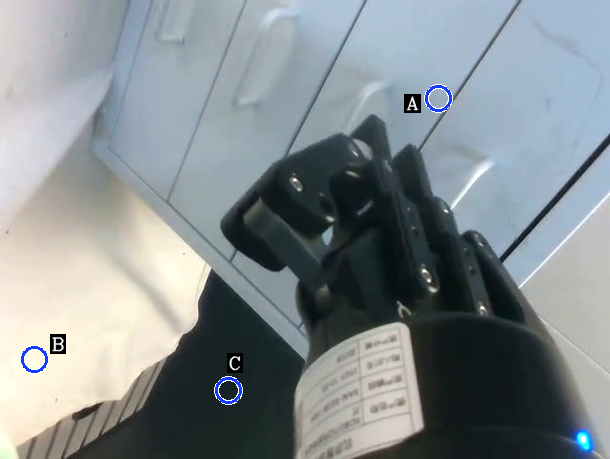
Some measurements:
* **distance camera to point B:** 27 in.
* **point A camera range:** 13 in.
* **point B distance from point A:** 23 in.
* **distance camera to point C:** 48 in.
